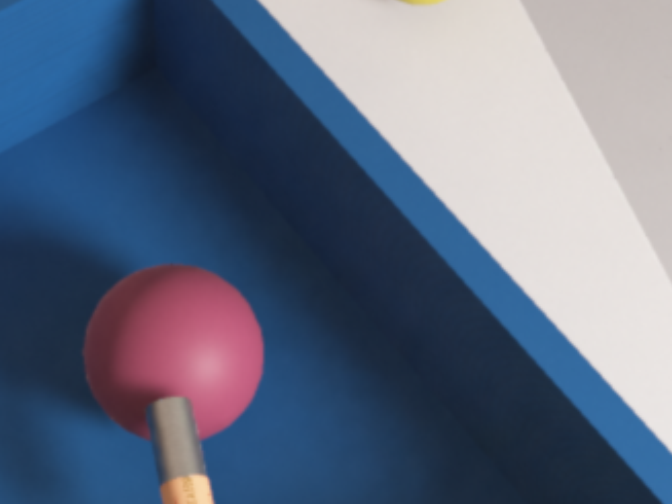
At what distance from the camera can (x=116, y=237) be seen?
0.584m

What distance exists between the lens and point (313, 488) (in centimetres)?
53.9

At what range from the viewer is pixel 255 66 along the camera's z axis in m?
0.547

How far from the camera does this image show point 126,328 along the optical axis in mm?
506

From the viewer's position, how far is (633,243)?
60.1 cm
